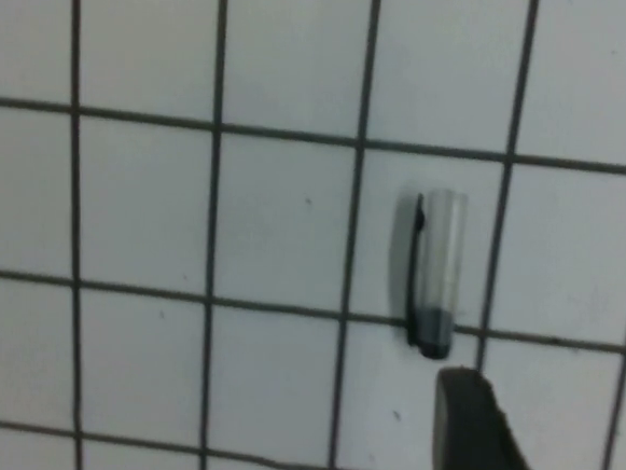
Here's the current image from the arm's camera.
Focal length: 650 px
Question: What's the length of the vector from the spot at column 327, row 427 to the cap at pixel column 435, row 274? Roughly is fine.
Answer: about 77 millimeters

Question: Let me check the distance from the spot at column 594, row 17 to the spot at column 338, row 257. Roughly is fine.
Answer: about 122 millimeters

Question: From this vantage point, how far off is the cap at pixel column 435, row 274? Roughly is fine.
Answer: about 242 millimeters

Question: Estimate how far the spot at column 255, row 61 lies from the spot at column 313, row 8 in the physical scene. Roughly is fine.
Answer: about 28 millimeters

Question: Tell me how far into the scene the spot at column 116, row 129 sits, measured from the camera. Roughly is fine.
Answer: about 252 millimeters

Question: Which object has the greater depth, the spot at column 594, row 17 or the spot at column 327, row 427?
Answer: the spot at column 327, row 427

